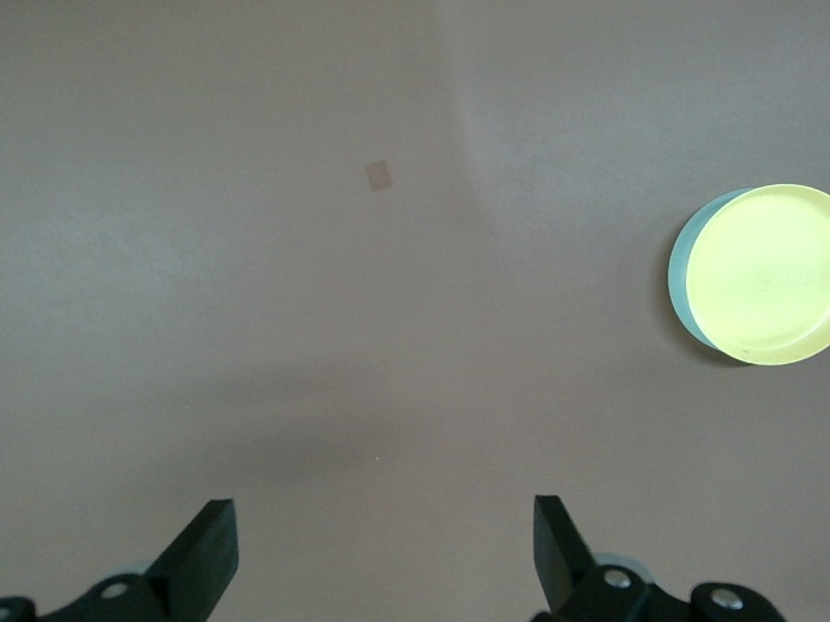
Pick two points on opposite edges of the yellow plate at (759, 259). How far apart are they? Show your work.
Physical size ≈ 18.5 cm
Edges: (758, 188), (758, 363)
Size in pixels = 363 - 188 = 175 px
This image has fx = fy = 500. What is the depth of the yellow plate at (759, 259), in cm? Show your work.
Depth = focal length × physical size / size in pixels = 500 × 18.5 / 175 = 52.9 cm
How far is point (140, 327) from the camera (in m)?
0.571
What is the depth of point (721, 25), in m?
0.514
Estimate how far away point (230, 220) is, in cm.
55.3
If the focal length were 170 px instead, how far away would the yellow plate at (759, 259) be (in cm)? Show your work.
Depth = focal length × physical size / size in pixels = 170 × 18.5 / 175 = 18.0 cm
